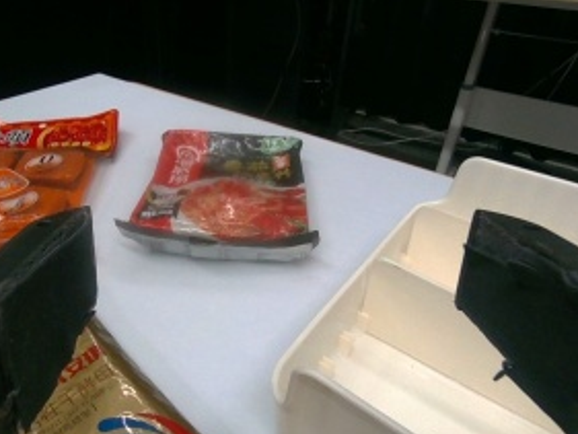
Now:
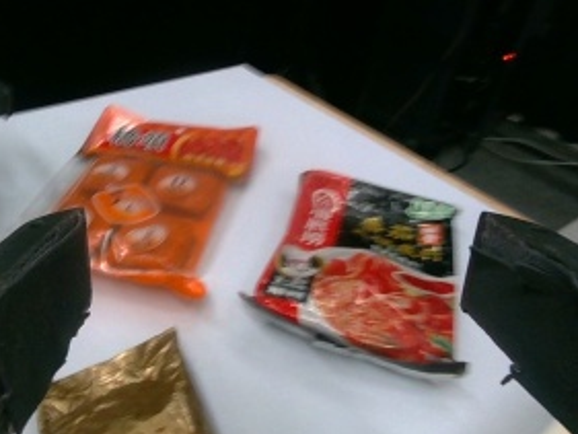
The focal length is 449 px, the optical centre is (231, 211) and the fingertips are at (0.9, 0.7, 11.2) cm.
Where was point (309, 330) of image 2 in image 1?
[183, 237]
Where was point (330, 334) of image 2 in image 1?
[201, 235]
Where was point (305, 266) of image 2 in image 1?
[174, 196]
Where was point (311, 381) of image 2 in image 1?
[195, 284]
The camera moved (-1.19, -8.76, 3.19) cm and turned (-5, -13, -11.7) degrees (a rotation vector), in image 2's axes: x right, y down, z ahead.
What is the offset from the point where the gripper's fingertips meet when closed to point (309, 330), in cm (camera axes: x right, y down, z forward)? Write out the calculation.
In image 1: (183, 237)
Lens distortion: small
Corrected for the turn = (183, 237) rotated by (5, 13, 11.7) degrees = (284, 198)
Disparity in y = 198 − 330 = -132 px
Pixels from centre = 198 − 211 = -13 px
Depth = (focal length × move down − pixels from centre × move ahead) ÷ disparity = (449 × (-8.76) − (-13) × 3.19) ÷ (-132) = (-3933.24 − (-41.47)) ÷ (-132) = -3891.77 ÷ (-132) = 29.5 cm
Right of the camera = (x − centre x) × depth ÷ focal length = (309 − 231) × 29.5 ÷ 449 = 5.1 cm
Down from the camera = (y − centre y) × depth ÷ focal length = (330 − 211) × 29.5 ÷ 449 = 7.8 cm
From the fingertips = (right, down, depth) − fingertips = (5.1, 7.8, 29.5) − (0.9, 0.7, 11.2) = (4.2, 7.1, 18.3) cm
Is that point where the fingertips would close? no
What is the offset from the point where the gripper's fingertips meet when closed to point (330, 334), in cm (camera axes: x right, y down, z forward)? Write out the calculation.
In image 1: (201, 235)
Lens distortion: small
Corrected for the turn = (201, 235) rotated by (5, 13, 11.7) degrees = (303, 200)
Disparity in y = 200 − 334 = -134 px
Pixels from centre = 200 − 211 = -11 px
Depth = (focal length × move down − pixels from centre × move ahead) ÷ disparity = (449 × (-8.76) − (-11) × 3.19) ÷ (-134) = (-3933.24 − (-35.09)) ÷ (-134) = -3898.15 ÷ (-134) = 29.1 cm
Right of the camera = (x − centre x) × depth ÷ focal length = (330 − 231) × 29.1 ÷ 449 = 6.4 cm
Down from the camera = (y − centre y) × depth ÷ focal length = (334 − 211) × 29.1 ÷ 449 = 8.0 cm
From the fingertips = (right, down, depth) − fingertips = (6.4, 8.0, 29.1) − (0.9, 0.7, 11.2) = (5.5, 7.3, 17.9) cm
Is that point where the fingertips would close? no
